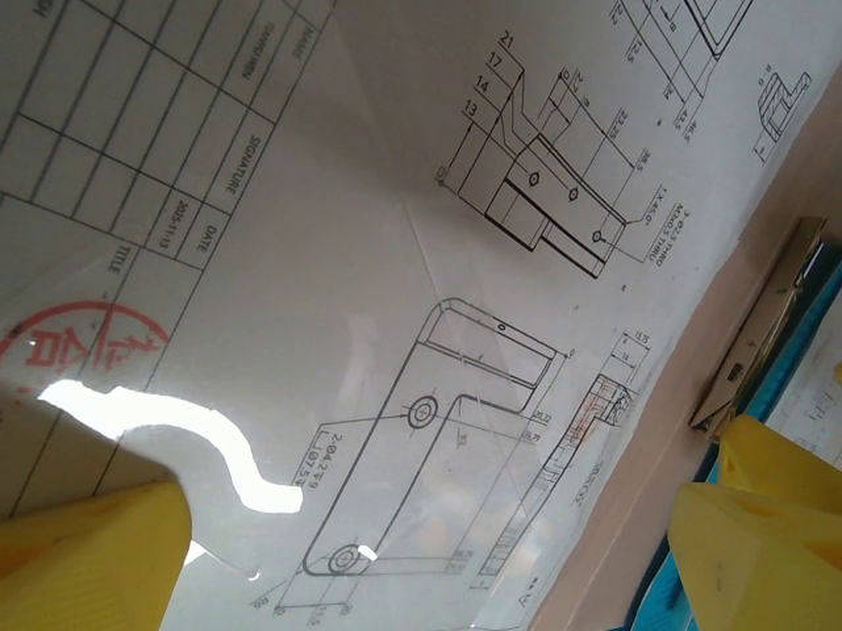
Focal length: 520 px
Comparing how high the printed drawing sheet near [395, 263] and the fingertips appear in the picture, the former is higher.
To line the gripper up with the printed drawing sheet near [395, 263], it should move 0.6 centimetres left and 3.7 centimetres up.
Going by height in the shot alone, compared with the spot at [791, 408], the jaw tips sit lower.
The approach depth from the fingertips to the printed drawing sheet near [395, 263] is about 2.6 centimetres.
